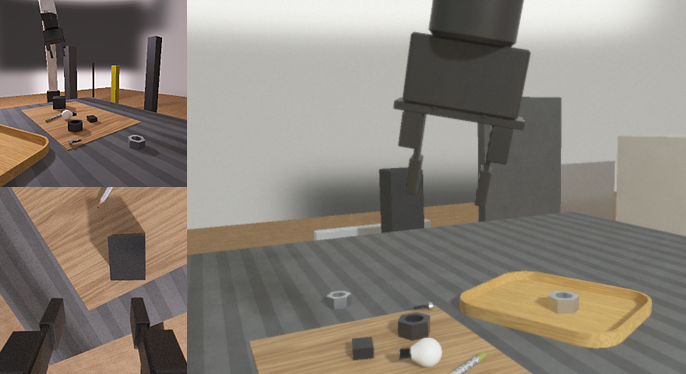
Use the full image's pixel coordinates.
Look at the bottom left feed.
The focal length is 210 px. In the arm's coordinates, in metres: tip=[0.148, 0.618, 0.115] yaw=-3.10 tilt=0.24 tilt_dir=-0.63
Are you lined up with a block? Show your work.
Block: at (127, 256)
Where the gripper would land: (125, 259)
Error right in the image ≈ 0.003 m
Error up in the image ≈ 0.004 m
Image right, in the arm's axes = (cos(yaw), sin(yaw)) = (cos(-3.10), sin(-3.10)) = (-0.999, -0.042)
Image up, in the arm's axes = (-sin(yaw), cos(yaw)) = (0.042, -0.999)
Move = error right × image right + error up × image up = 0.003 × (-0.999, -0.042) + 0.004 × (0.042, -0.999) = (-0.003, -0.004) m
Goal = tip + move = (0.148, 0.618) + (-0.003, -0.004) = (0.145, 0.614) m
Length of the move = √((-0.003)² + (-0.004)²) = 0.005 m
Lined up (within 0.02 m)? 0.005 < 0.02, so yes
